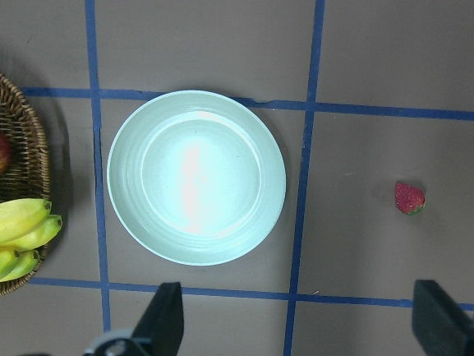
fingertips to the pale mint-green plate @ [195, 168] along approach axis: 28.1 centimeters.
the pale mint-green plate L/R of the jaws: Left.
the pale mint-green plate vertical displacement from gripper boresight, wrist camera: 1.2 centimeters up.
